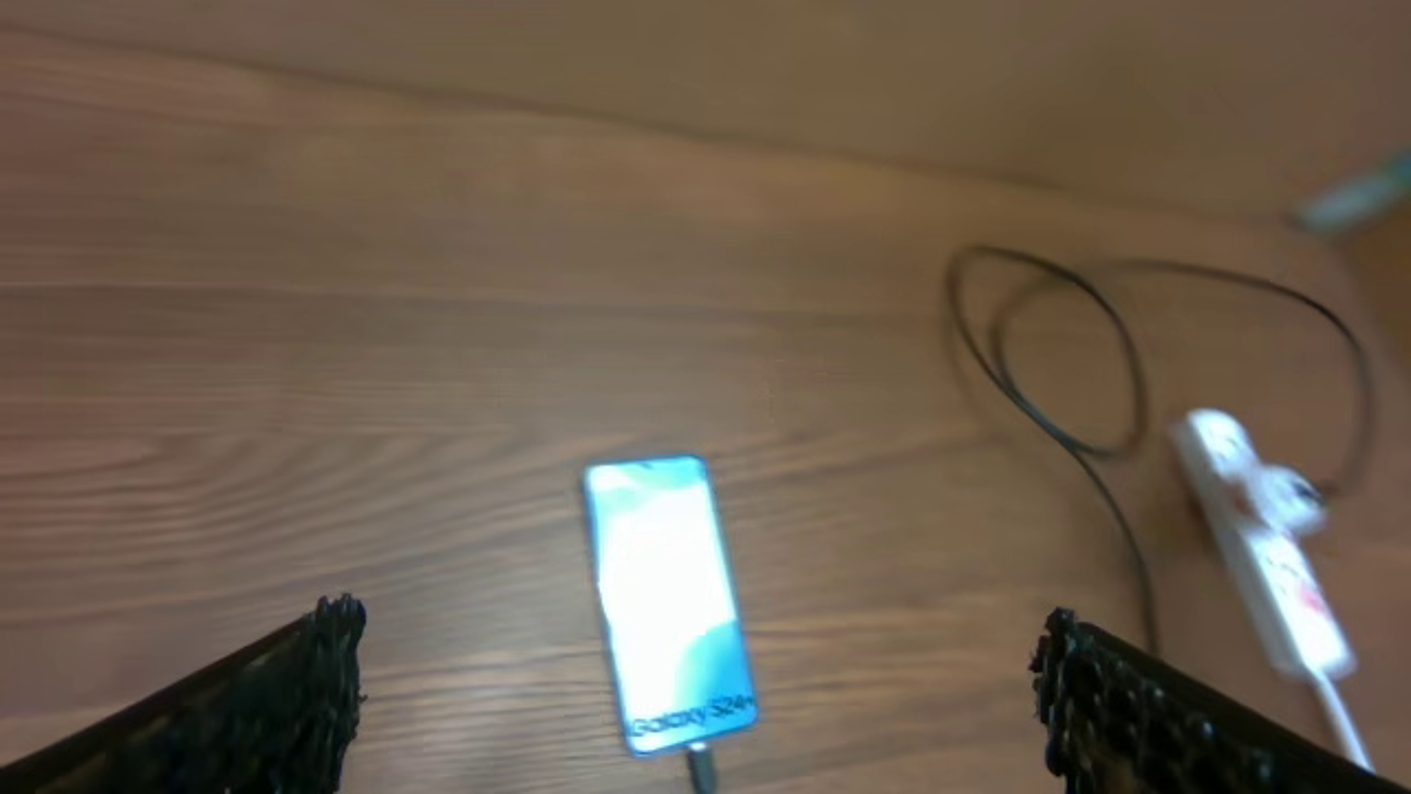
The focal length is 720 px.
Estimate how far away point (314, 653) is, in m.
0.087
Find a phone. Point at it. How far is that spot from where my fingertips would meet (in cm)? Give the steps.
Where the fingertips would meet: pixel (700, 652), depth ≈ 9.5 cm
Phone: pixel (673, 629), depth ≈ 39.4 cm
Ahead = object depth − fingertip depth = 39.4 − 9.5 = 29.9 cm
Right of the fingertips ≈ -1.8 cm
Down from the fingertips ≈ 9.3 cm
Distance = √(ahead² + right² + down²) = √(29.9² + (-1.8)² + 9.3²) = 31.4 cm
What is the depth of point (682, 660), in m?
0.390
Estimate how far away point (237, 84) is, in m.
0.447
